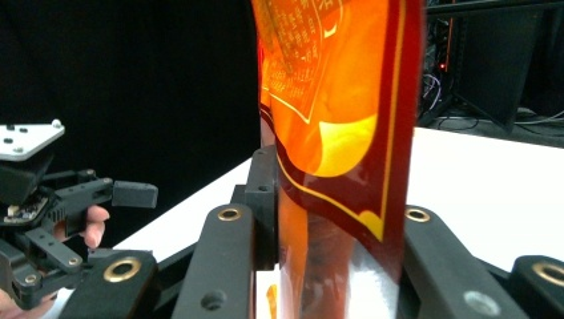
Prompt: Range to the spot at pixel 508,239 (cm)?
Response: I'd say 25.8 cm.

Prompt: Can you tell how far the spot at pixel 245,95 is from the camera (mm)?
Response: Its depth is about 1282 mm.

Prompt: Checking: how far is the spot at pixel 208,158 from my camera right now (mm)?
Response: 1196 mm from the camera.

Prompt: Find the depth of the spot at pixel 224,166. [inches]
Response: I'd say 49.7 in.

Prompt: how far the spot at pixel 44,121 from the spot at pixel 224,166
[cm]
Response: I'd say 63.3 cm.

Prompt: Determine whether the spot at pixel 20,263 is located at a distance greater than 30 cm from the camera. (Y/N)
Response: N

